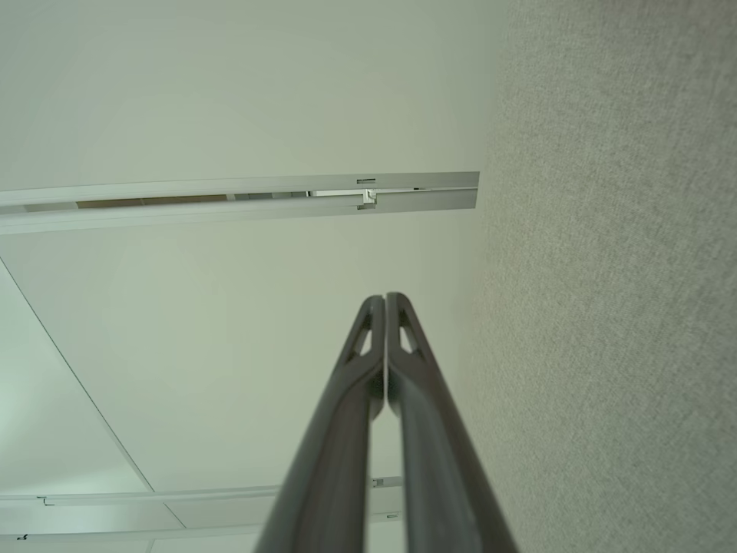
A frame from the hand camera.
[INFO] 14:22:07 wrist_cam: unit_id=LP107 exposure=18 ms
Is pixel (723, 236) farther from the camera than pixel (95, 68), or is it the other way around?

Pixel (95, 68).

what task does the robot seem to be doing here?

No clear task is visible; the gripper is closed and doesn't appear to be holding anything.

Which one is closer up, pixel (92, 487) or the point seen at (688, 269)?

The point seen at (688, 269).

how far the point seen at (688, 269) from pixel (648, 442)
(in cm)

8.4 cm.

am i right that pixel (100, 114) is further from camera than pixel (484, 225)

Yes.

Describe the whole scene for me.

A closed two-finger gripper points into the frame from the bottom. On the right is a speckled grey, fabric-like surface, and on the left are smooth pale panels with metal rails or strips running between them. The light has a greenish tint and no loose objects stand out.

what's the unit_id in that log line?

LP107

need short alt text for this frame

Closed gripper facing pale panels and a speckled grey surface

